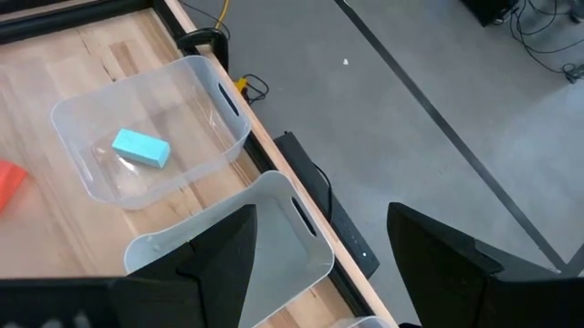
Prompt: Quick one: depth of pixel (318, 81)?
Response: 167.7 cm

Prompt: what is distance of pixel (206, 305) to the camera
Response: 6.3 cm

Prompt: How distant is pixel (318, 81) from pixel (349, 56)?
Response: 31.5 cm

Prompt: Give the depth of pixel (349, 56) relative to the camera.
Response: 181.7 cm

